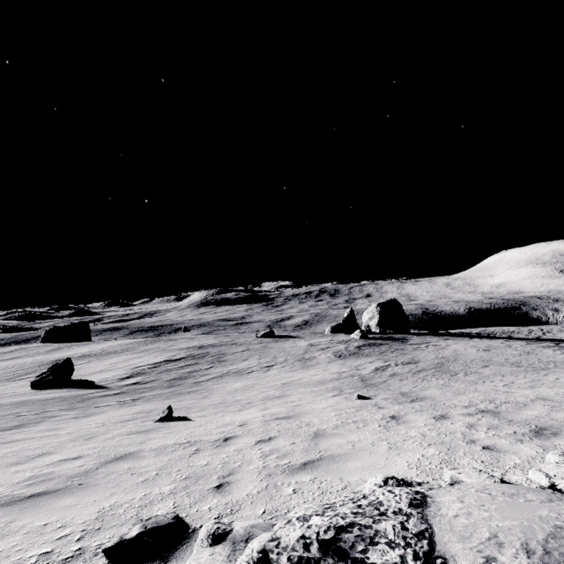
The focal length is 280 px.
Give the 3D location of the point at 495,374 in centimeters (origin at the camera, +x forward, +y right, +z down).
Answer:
(1265, 959, 417)

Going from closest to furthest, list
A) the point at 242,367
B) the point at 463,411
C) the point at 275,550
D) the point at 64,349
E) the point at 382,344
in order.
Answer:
the point at 275,550, the point at 463,411, the point at 242,367, the point at 382,344, the point at 64,349

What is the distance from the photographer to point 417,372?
15.5 m

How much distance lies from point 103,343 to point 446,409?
241 feet

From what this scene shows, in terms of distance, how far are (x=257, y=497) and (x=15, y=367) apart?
5385 cm

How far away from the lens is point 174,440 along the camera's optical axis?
6.98 m

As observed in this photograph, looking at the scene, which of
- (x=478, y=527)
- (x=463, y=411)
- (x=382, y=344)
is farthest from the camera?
(x=382, y=344)

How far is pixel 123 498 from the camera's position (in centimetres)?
390

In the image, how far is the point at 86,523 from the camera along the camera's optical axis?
3287 mm

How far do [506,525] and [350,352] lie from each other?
25.7 m

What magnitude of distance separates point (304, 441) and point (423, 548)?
4226 mm

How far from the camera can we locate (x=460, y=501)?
2.34 metres

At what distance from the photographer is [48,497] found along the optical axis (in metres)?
4.11

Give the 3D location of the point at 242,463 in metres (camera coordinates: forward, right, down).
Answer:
(4.90, -0.68, 3.16)

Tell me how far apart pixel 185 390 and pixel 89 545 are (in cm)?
1473

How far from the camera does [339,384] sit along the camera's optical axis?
46.8 feet

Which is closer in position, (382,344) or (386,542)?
(386,542)

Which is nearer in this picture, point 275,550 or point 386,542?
point 386,542

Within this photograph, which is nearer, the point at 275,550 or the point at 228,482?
the point at 275,550

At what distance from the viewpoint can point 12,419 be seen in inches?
466

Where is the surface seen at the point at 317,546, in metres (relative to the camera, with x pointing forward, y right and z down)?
(2.13, 0.27, 2.00)

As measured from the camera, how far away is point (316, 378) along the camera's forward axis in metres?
16.8

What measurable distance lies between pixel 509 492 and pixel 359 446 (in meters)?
3.11
